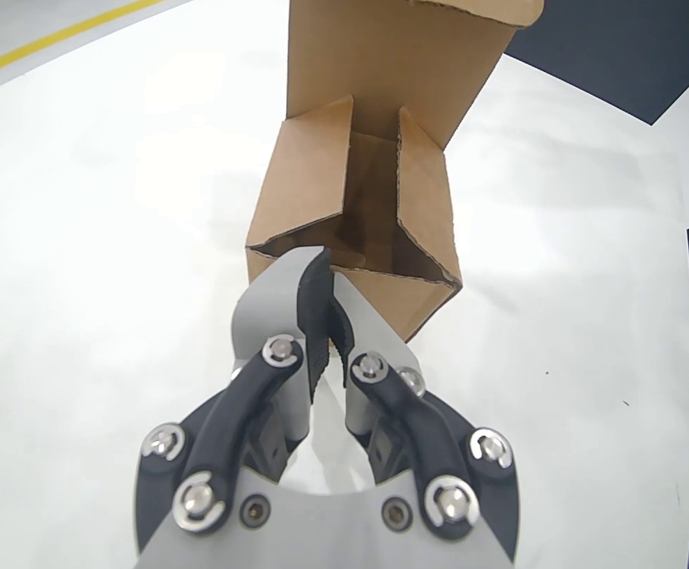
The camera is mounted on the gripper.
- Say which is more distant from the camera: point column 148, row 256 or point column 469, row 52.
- Point column 148, row 256.
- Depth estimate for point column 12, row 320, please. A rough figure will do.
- About 7 in.
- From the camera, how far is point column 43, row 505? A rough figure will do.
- About 5 in.
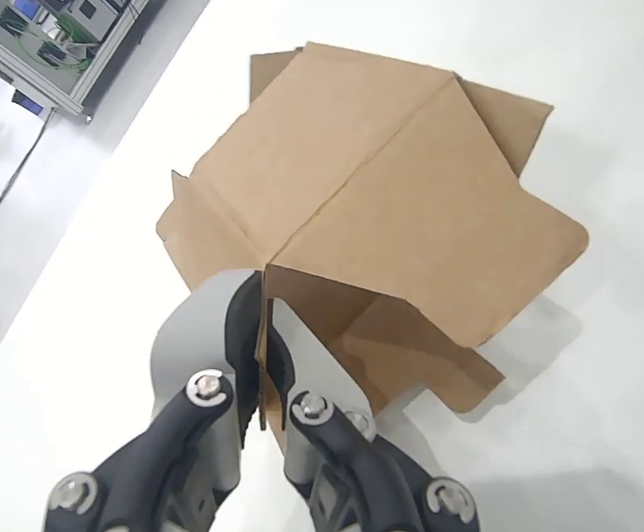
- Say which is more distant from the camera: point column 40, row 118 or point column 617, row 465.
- Point column 40, row 118.
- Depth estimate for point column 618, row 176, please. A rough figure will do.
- About 6 in.
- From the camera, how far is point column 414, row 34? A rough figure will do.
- About 10 in.
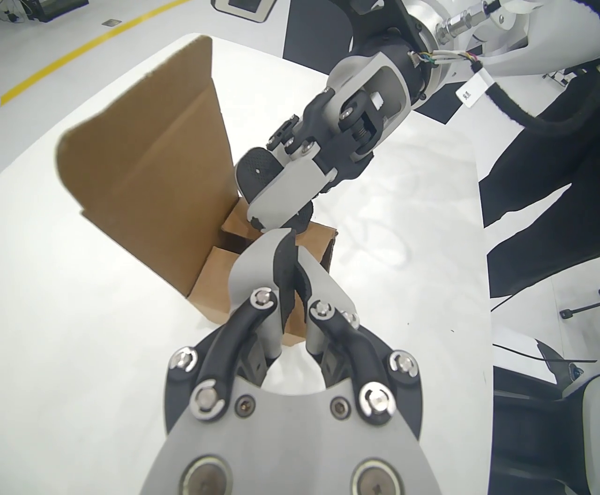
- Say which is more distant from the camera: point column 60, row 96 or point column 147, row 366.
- Point column 60, row 96.
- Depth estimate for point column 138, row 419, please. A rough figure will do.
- About 7 in.
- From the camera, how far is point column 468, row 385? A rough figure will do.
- About 8 in.
